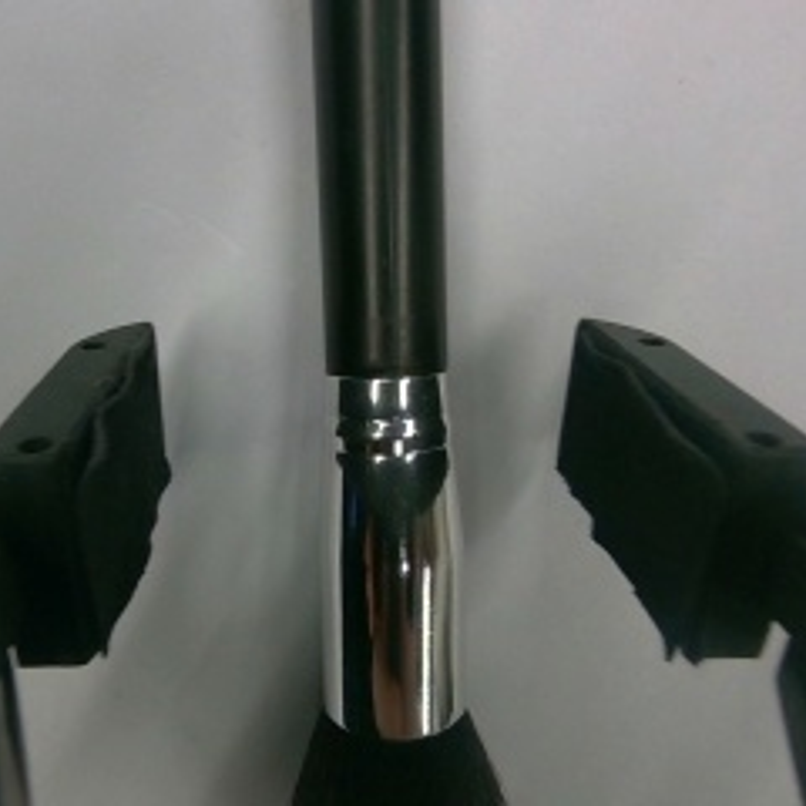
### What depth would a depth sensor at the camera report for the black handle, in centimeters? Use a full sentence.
Looking through the camera, the black handle is about 8.8 cm away.

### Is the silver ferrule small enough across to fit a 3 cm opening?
Yep.

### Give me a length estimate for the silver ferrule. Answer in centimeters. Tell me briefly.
Tip to tip, the silver ferrule measures about 4.9 cm.

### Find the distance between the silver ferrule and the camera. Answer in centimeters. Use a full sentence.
As far as I can tell, the silver ferrule is 9.7 cm from the camera.

